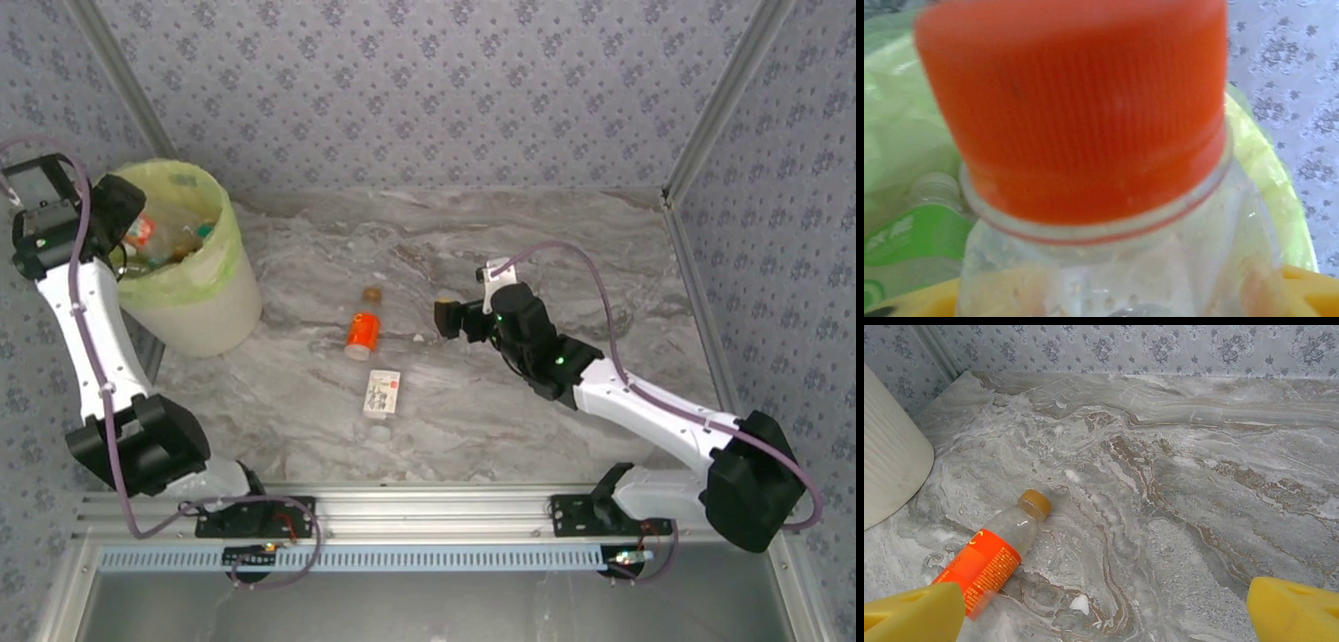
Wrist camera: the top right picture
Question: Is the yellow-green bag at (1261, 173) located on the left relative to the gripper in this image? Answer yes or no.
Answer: No.

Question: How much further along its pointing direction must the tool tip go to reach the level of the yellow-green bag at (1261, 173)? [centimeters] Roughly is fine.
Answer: Approximately 13 cm.

